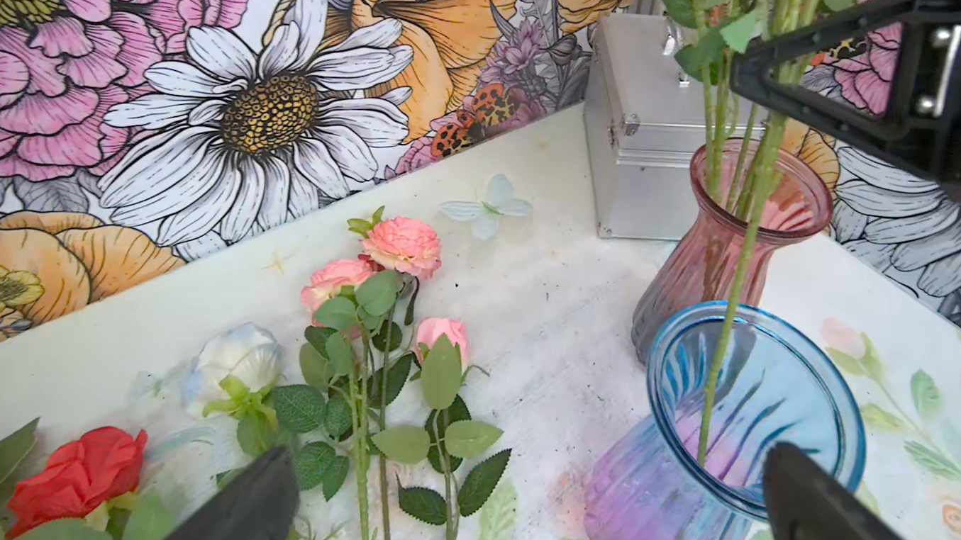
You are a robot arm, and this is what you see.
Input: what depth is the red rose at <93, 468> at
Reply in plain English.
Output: The camera sees the red rose at <93, 468> at a depth of 0.347 metres.
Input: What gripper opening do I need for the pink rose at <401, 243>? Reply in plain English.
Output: For the pink rose at <401, 243>, the width is 0.049 metres.
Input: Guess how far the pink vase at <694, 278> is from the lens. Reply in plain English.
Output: The camera sees the pink vase at <694, 278> at a depth of 0.403 metres.
